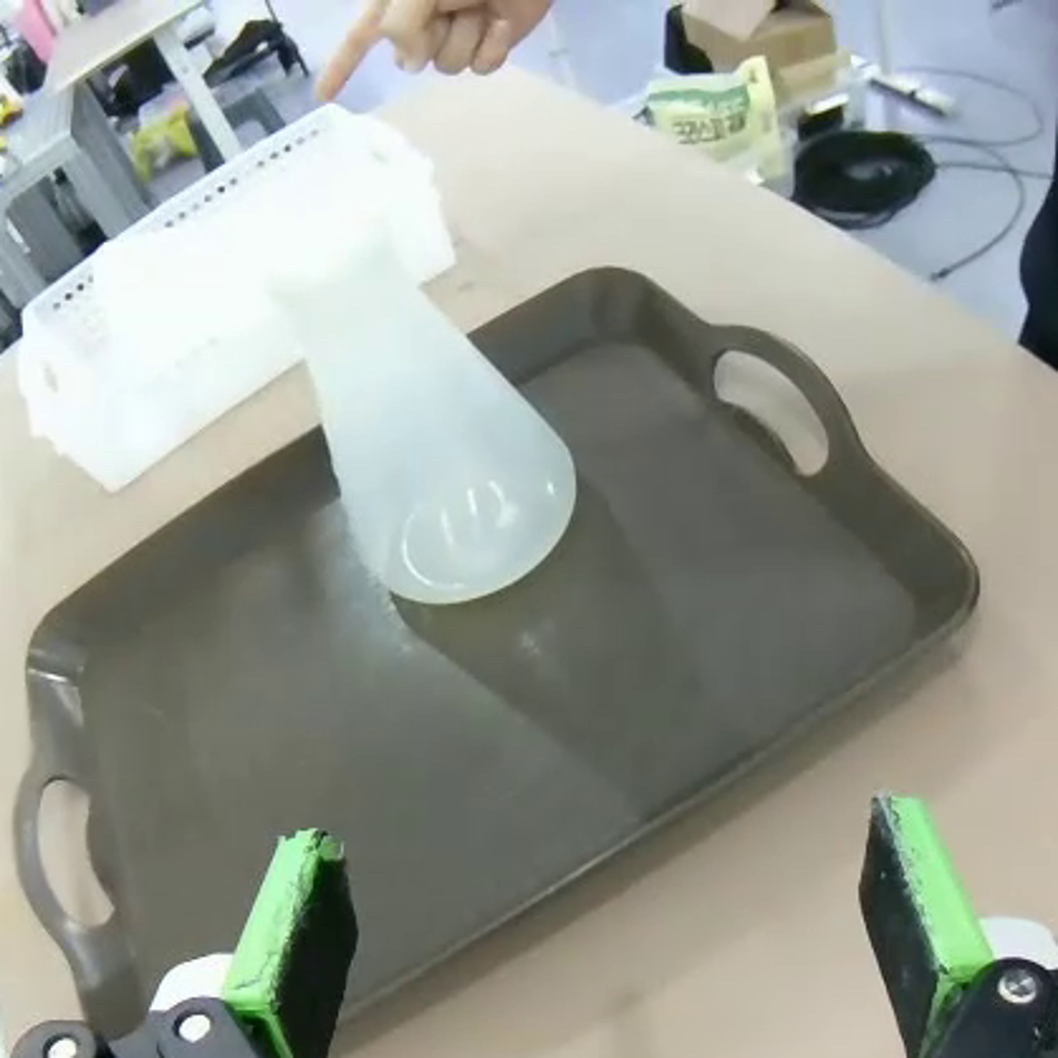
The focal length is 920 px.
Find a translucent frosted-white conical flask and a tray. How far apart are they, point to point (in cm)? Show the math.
Translucent frosted-white conical flask: pixel (455, 478), depth ~ 34.8 cm
Tray: pixel (231, 688), depth ~ 40.7 cm
Difference across the image ~ 14.5 cm
Depth difference = 40.7 - 34.8 = 5.9 cm
Total distance = sqrt(difference across the image**2 + depth difference**2) = sqrt(14.5**2 + 5.9**2) = 15.7 cm
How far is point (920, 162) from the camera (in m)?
1.860
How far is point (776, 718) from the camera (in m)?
0.332
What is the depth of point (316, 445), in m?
0.452
